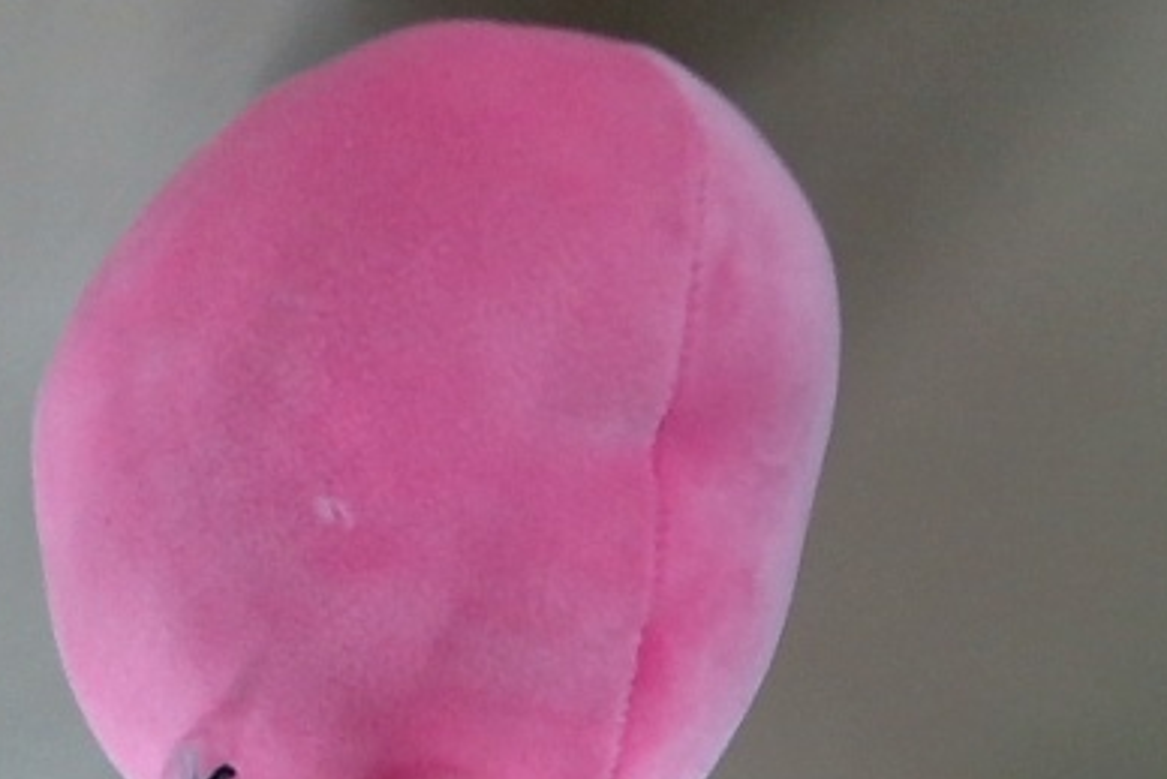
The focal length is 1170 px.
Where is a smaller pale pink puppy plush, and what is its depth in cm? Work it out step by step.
Location: (431, 434)
Opposite edges: (205, 772), (733, 108)
Size in the image = √((733 - 205)² + (772 - 108)²) = 848 px
True size ≈ 13.3 cm
Depth = focal length · true size / size in the image = 1170 · 13.3 / 848 = 18.4 cm
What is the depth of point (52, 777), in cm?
64.1
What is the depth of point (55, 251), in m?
0.394
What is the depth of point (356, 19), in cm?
33.4
